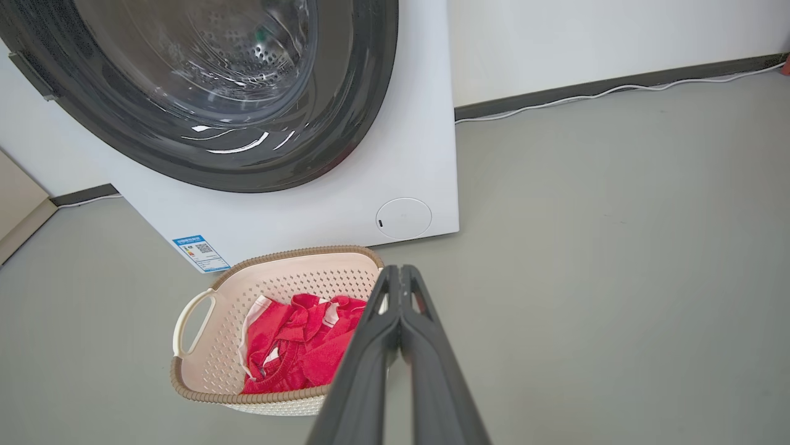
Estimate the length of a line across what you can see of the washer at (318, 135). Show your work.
True size ≈ 58.1 cm
Edge pixels: (84, 135), (453, 135)
Apparent size = 453 - 84 = 369 px
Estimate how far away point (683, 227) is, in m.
0.51
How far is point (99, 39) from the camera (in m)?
0.39
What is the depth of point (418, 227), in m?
0.64
